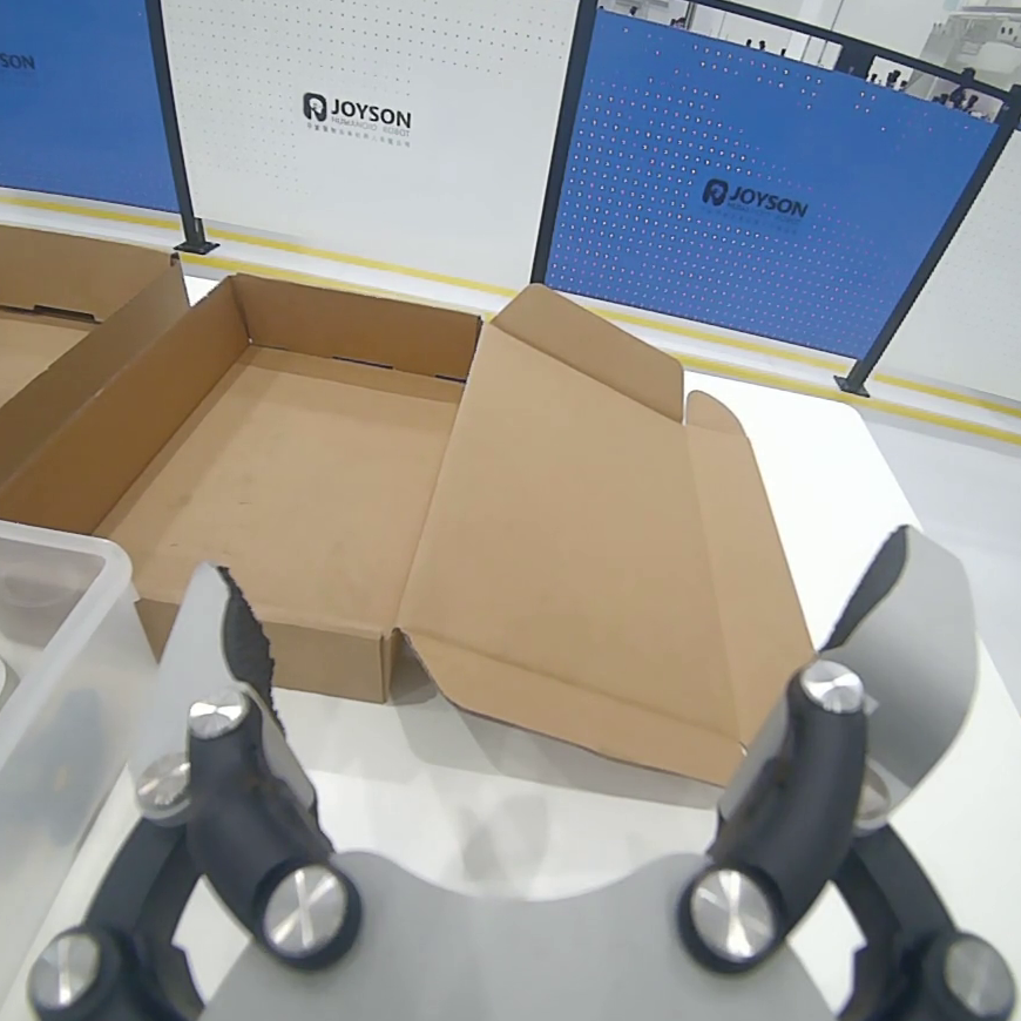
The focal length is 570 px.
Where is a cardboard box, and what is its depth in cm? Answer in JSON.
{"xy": [570, 543], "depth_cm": 34.6}
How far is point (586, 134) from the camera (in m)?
1.980
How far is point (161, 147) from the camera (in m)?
2.158
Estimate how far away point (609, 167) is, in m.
2.043
